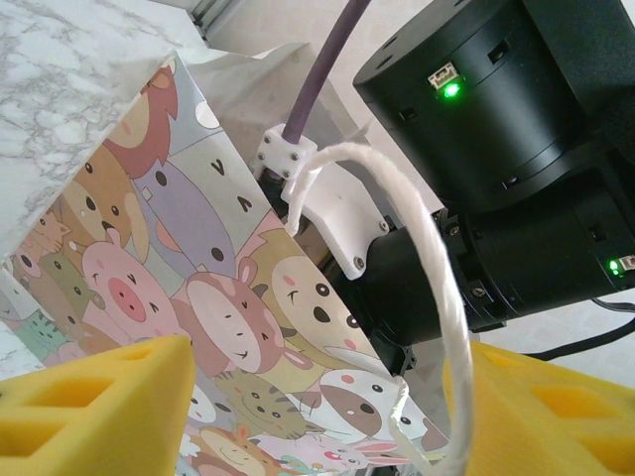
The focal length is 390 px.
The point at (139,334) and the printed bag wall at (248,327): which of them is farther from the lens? point at (139,334)
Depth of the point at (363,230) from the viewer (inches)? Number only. 7.8
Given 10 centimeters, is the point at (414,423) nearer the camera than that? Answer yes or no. no
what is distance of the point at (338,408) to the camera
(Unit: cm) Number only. 17.1
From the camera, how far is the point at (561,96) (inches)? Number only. 4.3
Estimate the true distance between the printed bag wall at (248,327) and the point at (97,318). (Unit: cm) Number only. 11.1
